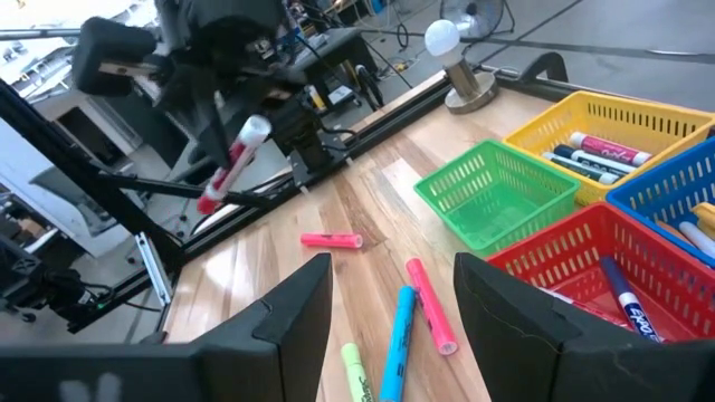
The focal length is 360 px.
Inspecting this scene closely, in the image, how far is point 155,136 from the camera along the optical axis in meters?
3.800

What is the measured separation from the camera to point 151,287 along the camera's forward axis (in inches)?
29.86

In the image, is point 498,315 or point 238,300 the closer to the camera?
point 498,315

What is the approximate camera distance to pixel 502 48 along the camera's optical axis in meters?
3.094

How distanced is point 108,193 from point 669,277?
788mm

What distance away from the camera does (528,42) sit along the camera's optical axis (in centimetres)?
291.6

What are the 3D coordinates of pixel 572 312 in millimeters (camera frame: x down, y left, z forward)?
(21, -40, 68)

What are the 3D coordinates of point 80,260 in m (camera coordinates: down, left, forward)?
(0.610, 2.916, 3.760)

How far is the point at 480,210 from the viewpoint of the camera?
0.440m

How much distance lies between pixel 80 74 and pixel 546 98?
575 mm

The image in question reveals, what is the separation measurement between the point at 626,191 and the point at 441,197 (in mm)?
197

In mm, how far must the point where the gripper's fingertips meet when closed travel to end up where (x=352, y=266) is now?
377

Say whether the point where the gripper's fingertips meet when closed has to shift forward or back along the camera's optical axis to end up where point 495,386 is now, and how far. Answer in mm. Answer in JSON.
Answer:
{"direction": "back", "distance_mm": 28}

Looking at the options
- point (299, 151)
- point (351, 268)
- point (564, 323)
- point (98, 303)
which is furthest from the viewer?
point (98, 303)

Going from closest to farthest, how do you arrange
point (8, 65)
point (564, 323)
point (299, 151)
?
point (564, 323) < point (299, 151) < point (8, 65)

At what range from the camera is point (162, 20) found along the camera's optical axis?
0.955 ft

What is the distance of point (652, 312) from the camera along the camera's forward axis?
0.265 m

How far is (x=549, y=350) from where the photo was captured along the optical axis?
0.201ft

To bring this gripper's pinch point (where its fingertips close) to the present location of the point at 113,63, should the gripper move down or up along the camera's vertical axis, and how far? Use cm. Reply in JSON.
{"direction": "up", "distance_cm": 11.6}

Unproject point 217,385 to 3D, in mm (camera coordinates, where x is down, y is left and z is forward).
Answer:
(20, 15, 39)

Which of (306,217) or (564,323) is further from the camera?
(306,217)

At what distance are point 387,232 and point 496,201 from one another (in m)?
0.148

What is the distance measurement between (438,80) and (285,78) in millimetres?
527

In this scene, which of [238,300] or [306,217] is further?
[306,217]

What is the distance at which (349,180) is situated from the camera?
0.679 m

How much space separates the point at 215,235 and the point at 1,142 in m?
3.401

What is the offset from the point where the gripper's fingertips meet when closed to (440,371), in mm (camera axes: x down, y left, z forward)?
(127, -60, 202)
